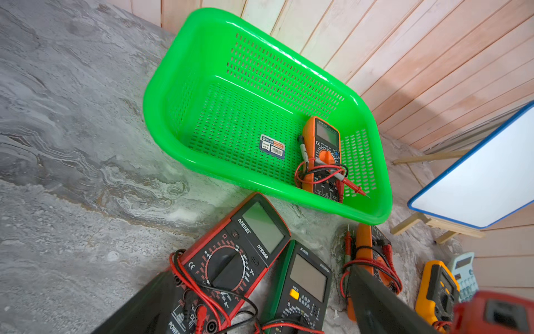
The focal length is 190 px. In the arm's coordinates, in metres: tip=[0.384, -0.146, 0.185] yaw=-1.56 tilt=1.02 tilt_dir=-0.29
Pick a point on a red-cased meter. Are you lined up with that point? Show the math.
Red-cased meter: at (229, 260)
Spot straight below the gripper: (208, 276)
Offset right in the picture ≈ 0.022 m
Offset up in the picture ≈ 0.016 m
Picture right, in the arm's axes = (cos(yaw), sin(yaw)) = (cos(-1.56), sin(-1.56)) = (0.011, -1.000)
Picture up, in the arm's axes = (-sin(yaw), cos(yaw)) = (1.000, 0.011)
Move = offset right × picture right + offset up × picture up = 0.022 × (0.011, -1.000) + 0.016 × (1.000, 0.011) = (0.016, -0.022) m
Target = tip + move = (0.384, -0.146) + (0.016, -0.022) = (0.400, -0.168) m
Distance to move = √(0.016² + (-0.022)²) = 0.027 m
Lined up (within 0.02 m)? 0.027 ≥ 0.02, so no
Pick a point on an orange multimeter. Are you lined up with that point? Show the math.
Orange multimeter: at (321, 136)
Spot straight below the gripper: (208, 276)
Offset right in the picture ≈ 0.186 m
Offset up in the picture ≈ 0.227 m
Picture right, in the arm's axes = (cos(yaw), sin(yaw)) = (cos(-1.56), sin(-1.56)) = (0.011, -1.000)
Picture up, in the arm's axes = (-sin(yaw), cos(yaw)) = (1.000, 0.011)
Move = offset right × picture right + offset up × picture up = 0.186 × (0.011, -1.000) + 0.227 × (1.000, 0.011) = (0.229, -0.184) m
Target = tip + move = (0.384, -0.146) + (0.229, -0.184) = (0.613, -0.330) m
Distance to move = √(0.229² + (-0.184)²) = 0.294 m
Lined up (within 0.02 m)? 0.294 ≥ 0.02, so no
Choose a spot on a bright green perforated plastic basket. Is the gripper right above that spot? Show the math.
Bright green perforated plastic basket: at (232, 88)
Spot straight below the gripper: (208, 276)
Offset right in the picture ≈ 0.011 m
Offset up in the picture ≈ 0.306 m
Picture right, in the arm's axes = (cos(yaw), sin(yaw)) = (cos(-1.56), sin(-1.56)) = (0.011, -1.000)
Picture up, in the arm's axes = (-sin(yaw), cos(yaw)) = (1.000, 0.011)
Move = offset right × picture right + offset up × picture up = 0.011 × (0.011, -1.000) + 0.306 × (1.000, 0.011) = (0.306, -0.008) m
Target = tip + move = (0.384, -0.146) + (0.306, -0.008) = (0.690, -0.154) m
Distance to move = √(0.306² + (-0.008)²) = 0.306 m
Lined up (within 0.02 m)? 0.306 ≥ 0.02, so no
